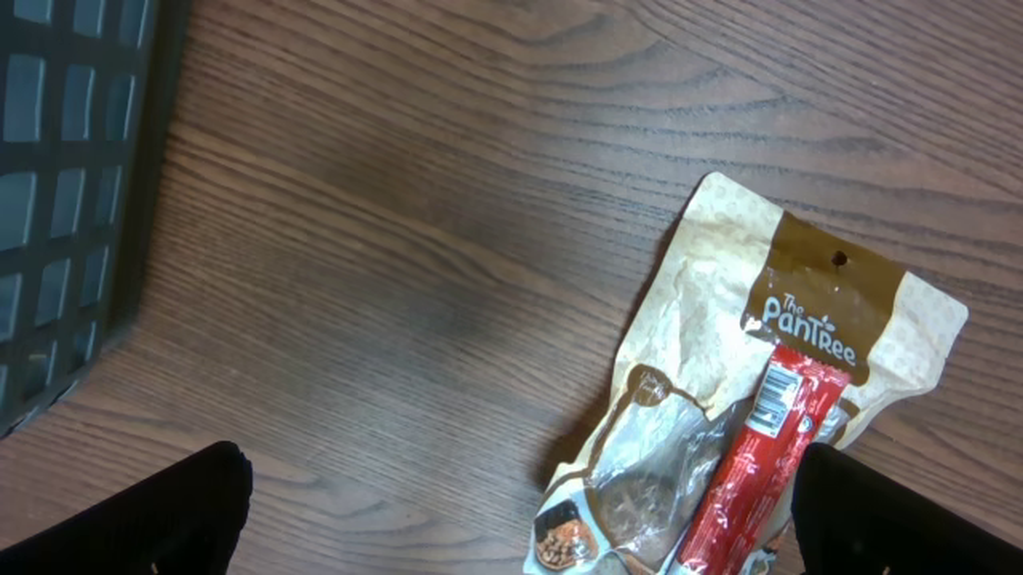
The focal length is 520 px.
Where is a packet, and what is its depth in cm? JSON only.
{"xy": [764, 285], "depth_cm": 24.9}
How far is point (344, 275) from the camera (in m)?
0.269
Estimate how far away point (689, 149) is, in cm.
24.9
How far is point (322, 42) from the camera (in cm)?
24.1
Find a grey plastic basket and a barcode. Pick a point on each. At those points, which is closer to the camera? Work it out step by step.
Grey plastic basket: pixel (90, 50), depth ≈ 18.0 cm
Barcode: pixel (779, 385), depth ≈ 24.8 cm
Depths: 18.0 < 24.8
Answer: grey plastic basket
